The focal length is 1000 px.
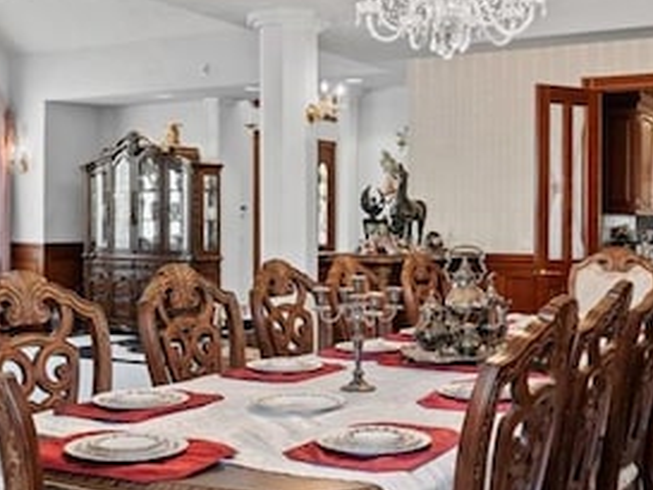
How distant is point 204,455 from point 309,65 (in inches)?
187

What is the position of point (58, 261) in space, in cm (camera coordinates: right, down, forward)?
(-292, 19, 1099)

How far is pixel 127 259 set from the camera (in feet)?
34.8

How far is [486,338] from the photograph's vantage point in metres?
3.40

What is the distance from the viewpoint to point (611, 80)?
275 inches

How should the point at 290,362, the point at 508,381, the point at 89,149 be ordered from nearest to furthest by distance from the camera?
the point at 508,381 < the point at 290,362 < the point at 89,149

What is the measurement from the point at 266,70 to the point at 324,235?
17.4ft

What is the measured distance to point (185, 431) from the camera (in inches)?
90.0

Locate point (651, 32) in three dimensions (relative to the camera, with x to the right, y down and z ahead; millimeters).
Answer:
(2225, -1453, 6761)

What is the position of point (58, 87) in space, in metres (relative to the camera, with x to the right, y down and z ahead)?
(-2.83, -1.67, 10.66)

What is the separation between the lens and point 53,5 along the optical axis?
1006 centimetres

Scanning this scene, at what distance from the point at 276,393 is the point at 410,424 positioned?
535 millimetres

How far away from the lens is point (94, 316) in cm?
276

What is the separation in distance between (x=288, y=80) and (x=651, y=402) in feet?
12.5

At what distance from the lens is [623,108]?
8.66 m

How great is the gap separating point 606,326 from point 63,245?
9.42m

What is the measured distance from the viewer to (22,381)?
2.70m

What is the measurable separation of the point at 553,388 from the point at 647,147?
7.62 metres

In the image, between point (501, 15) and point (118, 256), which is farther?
point (118, 256)

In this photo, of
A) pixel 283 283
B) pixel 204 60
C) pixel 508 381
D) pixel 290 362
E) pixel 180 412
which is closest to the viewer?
pixel 508 381

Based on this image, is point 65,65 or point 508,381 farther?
point 65,65

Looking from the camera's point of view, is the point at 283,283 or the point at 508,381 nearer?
the point at 508,381

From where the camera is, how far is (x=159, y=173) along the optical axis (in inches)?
409
